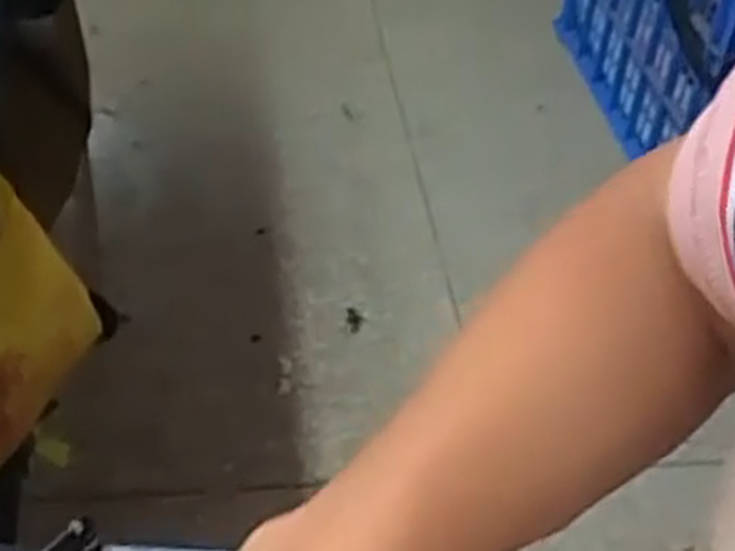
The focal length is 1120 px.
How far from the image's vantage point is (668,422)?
400 millimetres

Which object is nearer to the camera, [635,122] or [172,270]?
[172,270]

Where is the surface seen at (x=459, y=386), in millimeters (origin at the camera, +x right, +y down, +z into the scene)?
(29, 36, 361)

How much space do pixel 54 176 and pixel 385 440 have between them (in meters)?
0.986

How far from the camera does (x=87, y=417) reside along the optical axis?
1.394 m

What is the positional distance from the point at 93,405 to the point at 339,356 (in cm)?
34.0

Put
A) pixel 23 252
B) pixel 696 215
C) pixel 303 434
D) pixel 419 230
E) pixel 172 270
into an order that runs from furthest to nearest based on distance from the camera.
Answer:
pixel 419 230 → pixel 172 270 → pixel 303 434 → pixel 23 252 → pixel 696 215

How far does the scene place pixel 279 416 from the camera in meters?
1.455

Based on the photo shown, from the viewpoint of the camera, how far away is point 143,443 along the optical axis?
4.647ft

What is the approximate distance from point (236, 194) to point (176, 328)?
0.287m

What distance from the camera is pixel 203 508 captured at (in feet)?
4.624

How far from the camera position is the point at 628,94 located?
192.8cm

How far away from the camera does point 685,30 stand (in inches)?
67.06

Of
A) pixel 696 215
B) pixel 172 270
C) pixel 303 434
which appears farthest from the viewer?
pixel 172 270

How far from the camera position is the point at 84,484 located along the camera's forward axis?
137.0cm

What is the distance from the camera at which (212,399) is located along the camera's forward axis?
1468mm

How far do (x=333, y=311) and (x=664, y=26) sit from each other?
2.323 ft

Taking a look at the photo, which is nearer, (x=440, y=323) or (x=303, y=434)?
(x=303, y=434)

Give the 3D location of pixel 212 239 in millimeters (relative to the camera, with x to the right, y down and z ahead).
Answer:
(-229, -53, 1634)

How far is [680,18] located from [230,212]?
0.727m

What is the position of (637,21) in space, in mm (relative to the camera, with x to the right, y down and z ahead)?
(440, -415, 1911)

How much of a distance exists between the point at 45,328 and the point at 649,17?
1.329 meters

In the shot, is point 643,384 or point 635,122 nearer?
point 643,384
